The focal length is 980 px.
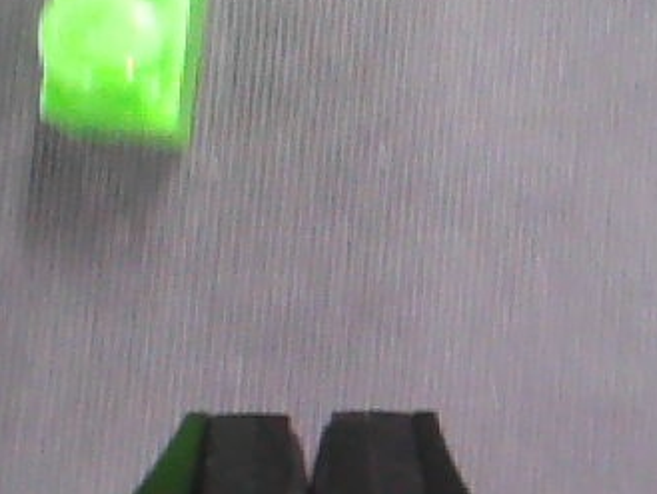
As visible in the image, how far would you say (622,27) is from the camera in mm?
265

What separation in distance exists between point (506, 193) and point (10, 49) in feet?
0.451

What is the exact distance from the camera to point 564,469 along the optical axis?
0.871ft

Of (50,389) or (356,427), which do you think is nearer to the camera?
(356,427)

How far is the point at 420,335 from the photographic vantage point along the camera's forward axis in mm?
263

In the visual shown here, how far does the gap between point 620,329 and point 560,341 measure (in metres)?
0.016

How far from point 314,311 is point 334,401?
0.079ft

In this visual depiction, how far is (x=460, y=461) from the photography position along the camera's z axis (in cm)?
26.4

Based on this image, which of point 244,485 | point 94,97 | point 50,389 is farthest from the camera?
point 50,389

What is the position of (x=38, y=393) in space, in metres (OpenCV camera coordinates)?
(-0.076, 0.038, 0.257)

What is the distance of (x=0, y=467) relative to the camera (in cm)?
25.6

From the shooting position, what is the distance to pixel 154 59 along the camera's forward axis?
21.5 cm

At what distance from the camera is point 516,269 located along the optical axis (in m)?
0.265

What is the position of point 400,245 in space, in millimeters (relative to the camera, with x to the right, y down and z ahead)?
(19, -1, 264)

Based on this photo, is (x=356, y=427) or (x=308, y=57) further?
(x=308, y=57)

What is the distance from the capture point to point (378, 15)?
10.39 inches

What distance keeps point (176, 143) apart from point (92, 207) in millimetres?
29

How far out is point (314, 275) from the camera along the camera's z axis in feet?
0.861

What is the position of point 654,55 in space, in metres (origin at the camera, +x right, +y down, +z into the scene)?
(0.087, -0.051, 0.265)

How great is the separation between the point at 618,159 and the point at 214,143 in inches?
4.25

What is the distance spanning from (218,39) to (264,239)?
0.055 metres

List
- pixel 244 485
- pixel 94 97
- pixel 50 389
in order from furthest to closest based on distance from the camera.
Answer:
pixel 50 389, pixel 94 97, pixel 244 485
